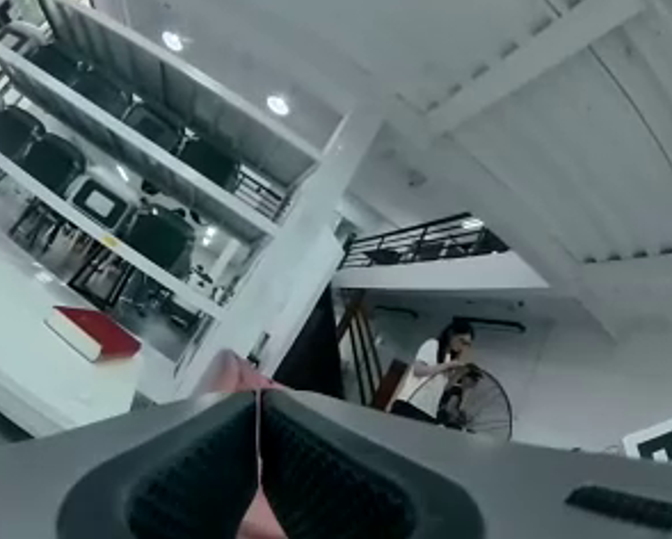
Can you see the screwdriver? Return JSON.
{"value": false}
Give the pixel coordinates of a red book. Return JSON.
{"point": [90, 332]}
